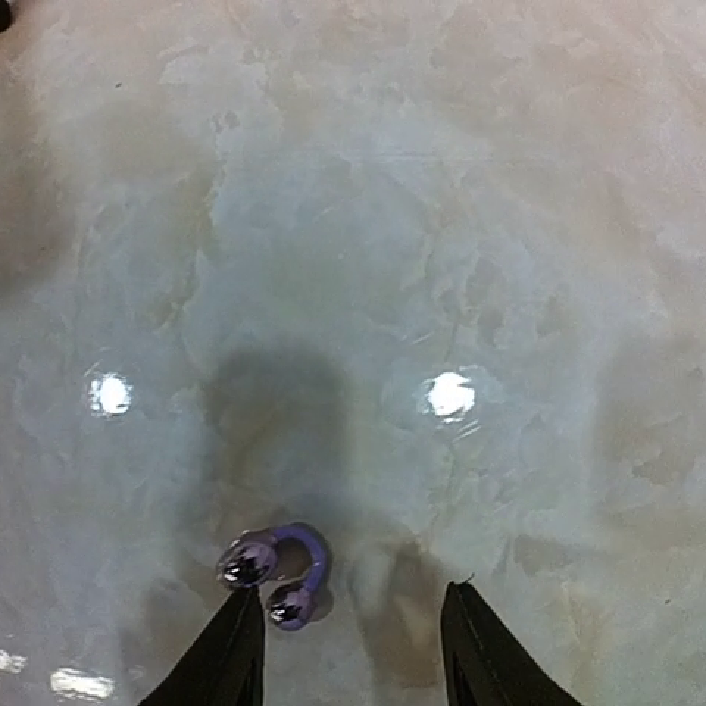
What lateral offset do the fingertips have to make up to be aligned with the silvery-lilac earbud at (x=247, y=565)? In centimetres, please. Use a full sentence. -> The sideways correction needed to align the end effector with the silvery-lilac earbud at (x=247, y=565) is 2.6 cm to the left.
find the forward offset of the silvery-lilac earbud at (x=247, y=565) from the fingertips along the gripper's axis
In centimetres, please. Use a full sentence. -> The silvery-lilac earbud at (x=247, y=565) lies ahead of the gripper tips, along the gripper axis, by 2.2 cm.
